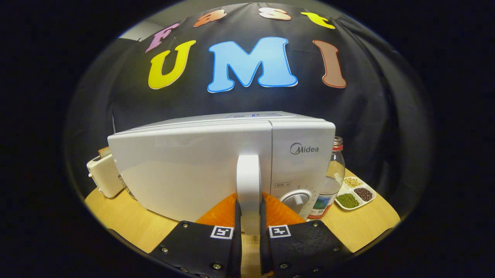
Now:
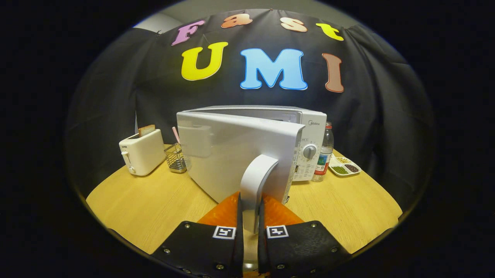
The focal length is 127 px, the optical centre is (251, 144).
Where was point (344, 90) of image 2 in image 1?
[346, 84]
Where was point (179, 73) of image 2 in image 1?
[146, 82]
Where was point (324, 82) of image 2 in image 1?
[321, 75]
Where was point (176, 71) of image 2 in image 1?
[144, 80]
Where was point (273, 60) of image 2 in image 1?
[248, 52]
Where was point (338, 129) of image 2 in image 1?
[343, 134]
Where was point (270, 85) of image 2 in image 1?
[246, 83]
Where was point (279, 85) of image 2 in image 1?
[257, 83]
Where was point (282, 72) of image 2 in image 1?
[261, 65]
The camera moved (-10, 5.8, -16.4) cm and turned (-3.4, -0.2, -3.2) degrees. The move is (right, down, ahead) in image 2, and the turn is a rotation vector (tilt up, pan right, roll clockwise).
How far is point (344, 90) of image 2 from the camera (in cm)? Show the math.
Match in image 1: (346, 84)
Lens distortion: too large to triangulate
Estimated depth ≈ 51.9 cm
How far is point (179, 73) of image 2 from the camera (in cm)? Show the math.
Match in image 1: (146, 82)
Lens distortion: too large to triangulate
Estimated depth ≈ 57.0 cm
